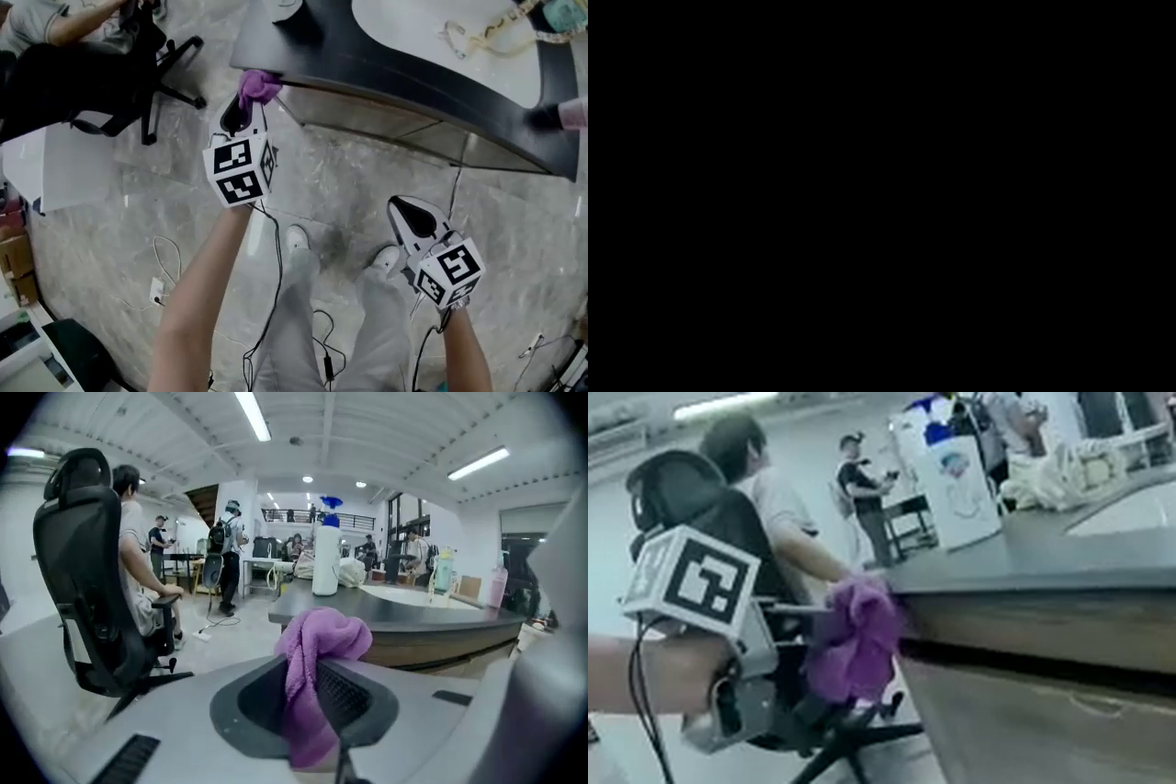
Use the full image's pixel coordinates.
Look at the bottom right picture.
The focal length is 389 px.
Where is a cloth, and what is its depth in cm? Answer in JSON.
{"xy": [855, 635], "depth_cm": 38.1}
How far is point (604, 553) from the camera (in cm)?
372.4
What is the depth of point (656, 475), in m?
0.797
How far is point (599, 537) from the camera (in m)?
3.668
